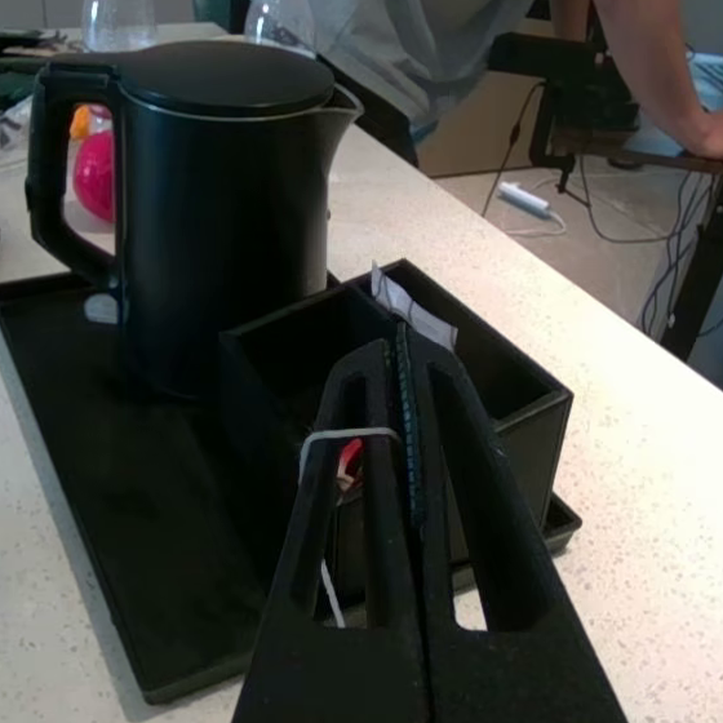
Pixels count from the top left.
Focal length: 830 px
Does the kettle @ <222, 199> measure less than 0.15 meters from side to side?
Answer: No.
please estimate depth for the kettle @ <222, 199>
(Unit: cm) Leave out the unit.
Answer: 45.0
